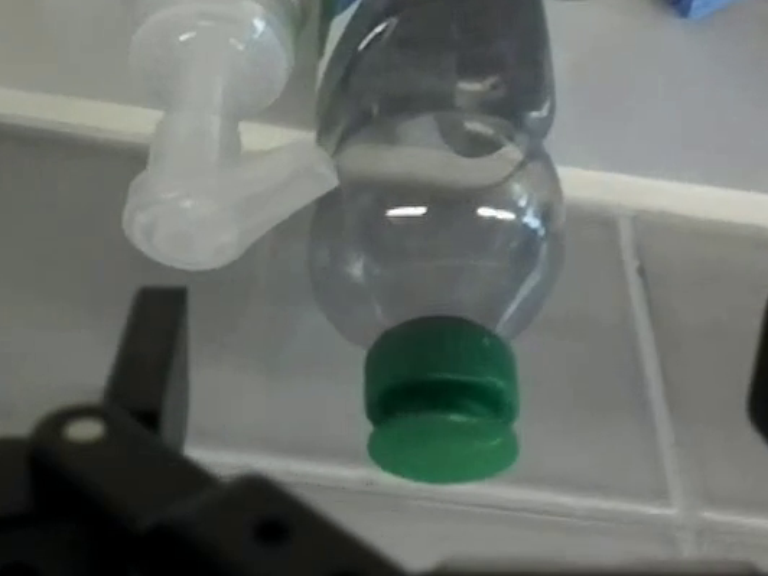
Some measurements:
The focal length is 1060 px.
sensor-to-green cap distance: 7.6 in
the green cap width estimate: 1.1 in
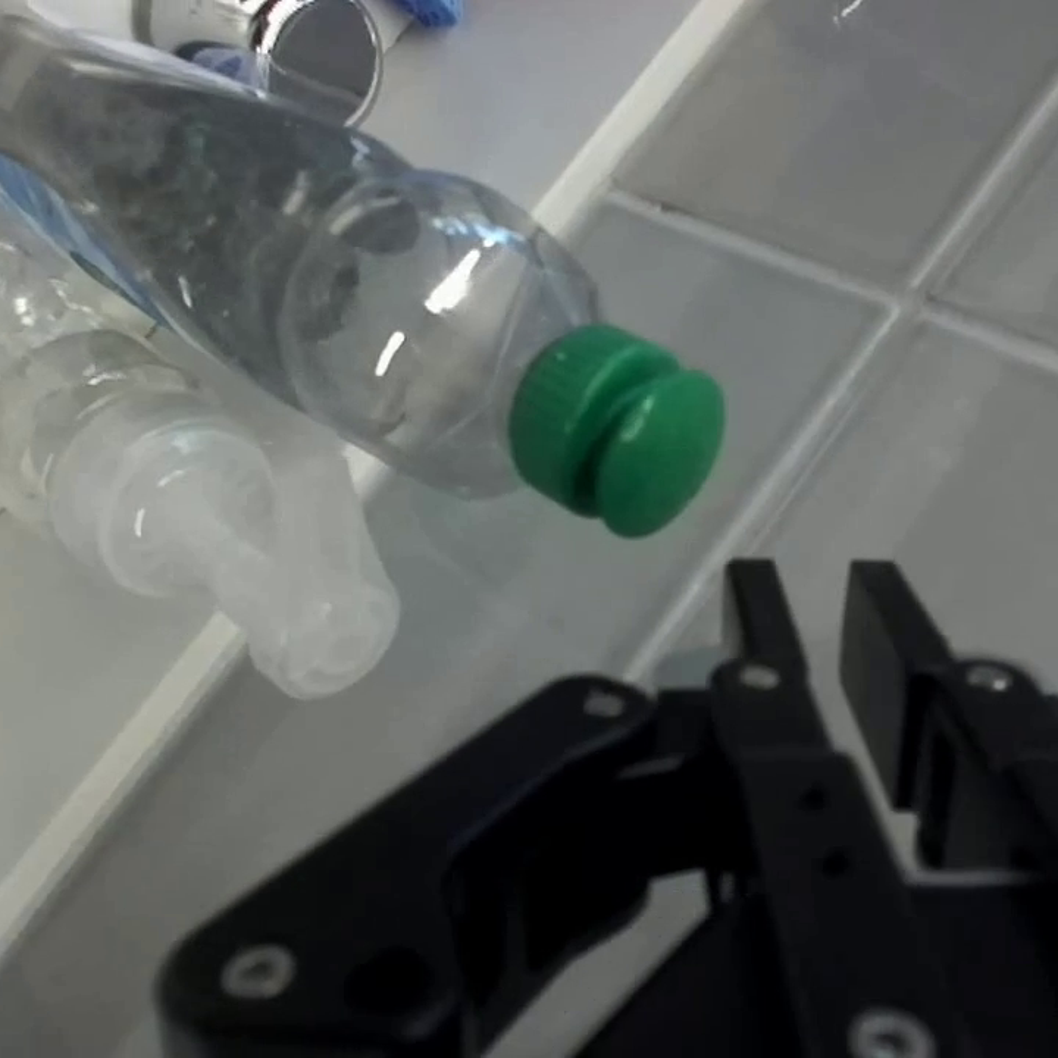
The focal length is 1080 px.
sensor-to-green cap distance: 6.4 in
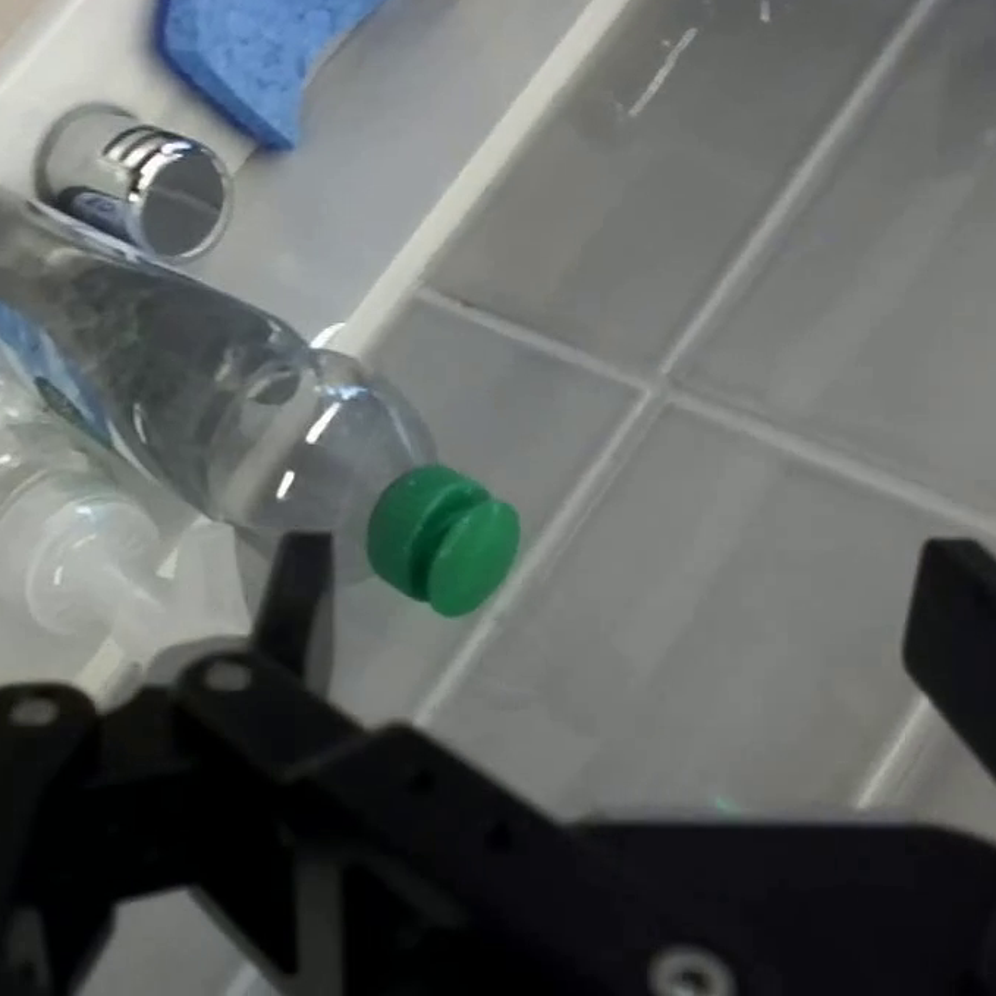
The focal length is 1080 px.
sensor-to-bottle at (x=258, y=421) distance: 9.6 in
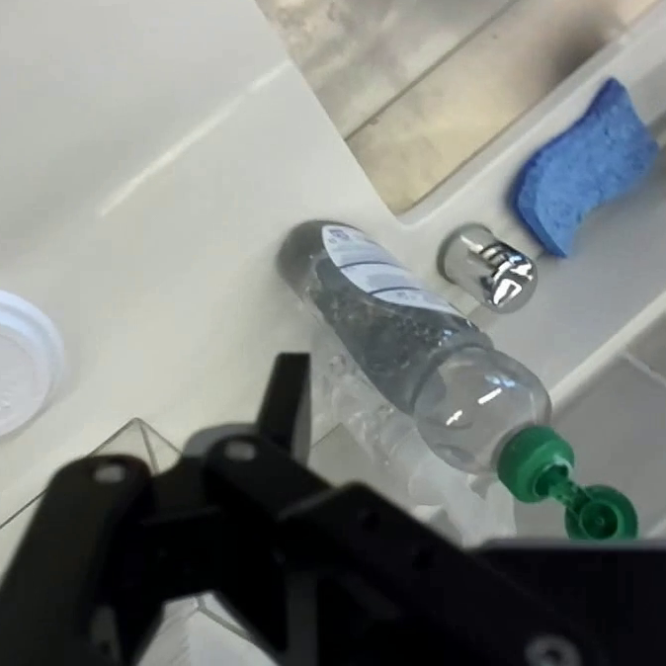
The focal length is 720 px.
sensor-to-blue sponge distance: 19.5 in
